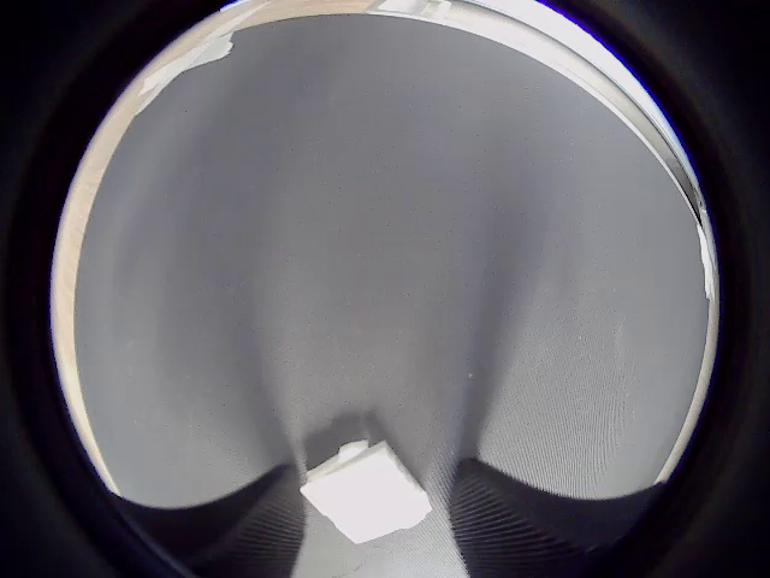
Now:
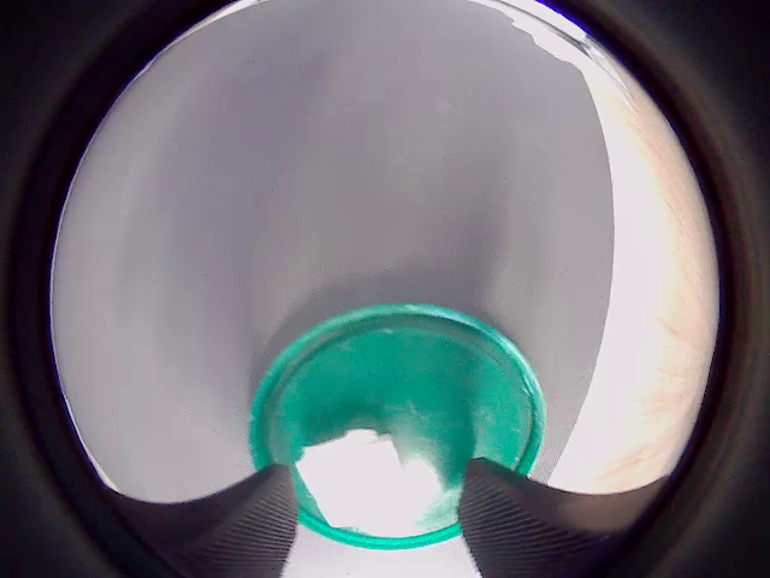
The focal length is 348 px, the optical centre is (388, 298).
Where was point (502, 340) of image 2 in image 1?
moved
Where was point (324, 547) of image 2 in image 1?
out of view
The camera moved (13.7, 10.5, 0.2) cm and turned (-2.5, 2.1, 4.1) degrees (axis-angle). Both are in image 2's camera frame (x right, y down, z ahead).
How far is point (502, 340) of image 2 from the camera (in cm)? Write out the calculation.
Same point in image 1: it moved, so can't triangulate
Estimated depth ≈ 8.3 cm
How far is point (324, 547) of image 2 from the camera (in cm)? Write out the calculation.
Same point in image 1: out of view, so can't triangulate
Estimated depth ≈ 8.7 cm
